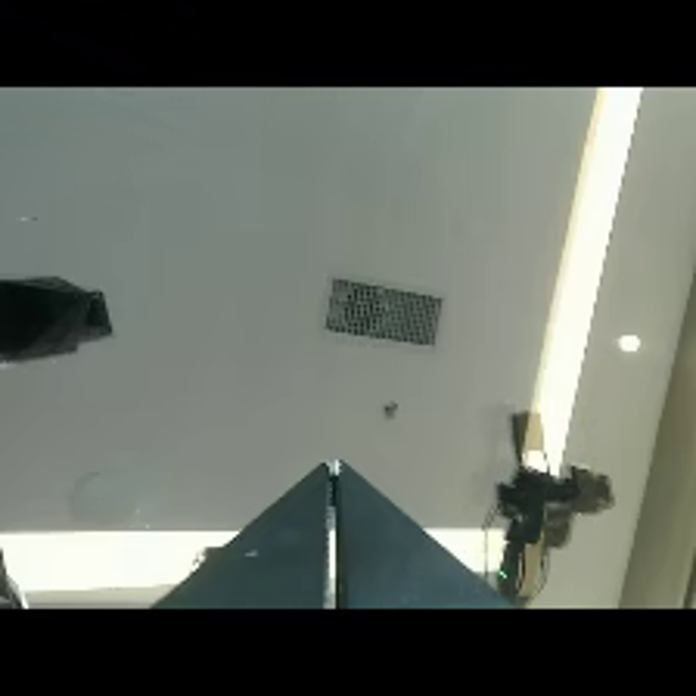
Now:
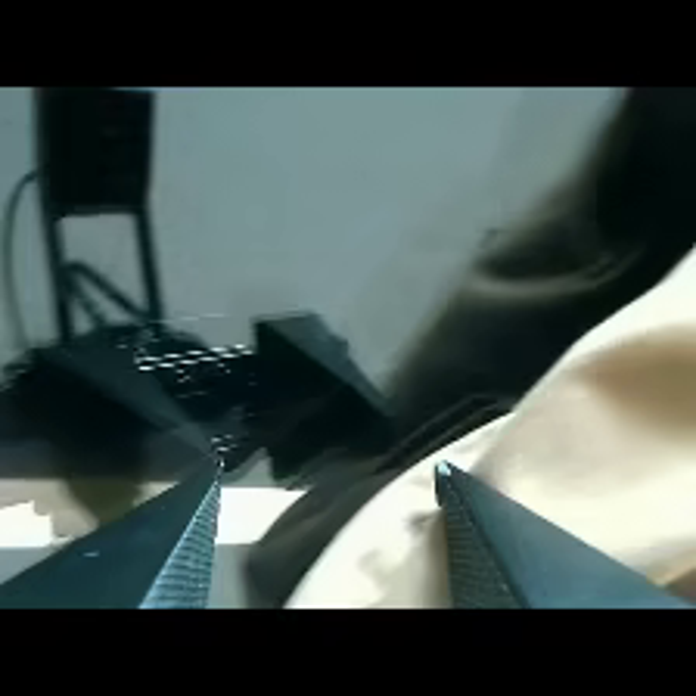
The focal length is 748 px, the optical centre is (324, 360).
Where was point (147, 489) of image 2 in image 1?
out of view
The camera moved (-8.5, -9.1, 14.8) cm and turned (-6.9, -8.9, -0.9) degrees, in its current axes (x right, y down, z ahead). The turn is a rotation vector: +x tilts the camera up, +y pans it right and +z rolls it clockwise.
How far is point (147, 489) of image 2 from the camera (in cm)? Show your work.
Same point in image 1: out of view, so can't triangulate
Depth by eye ~ 16.7 cm
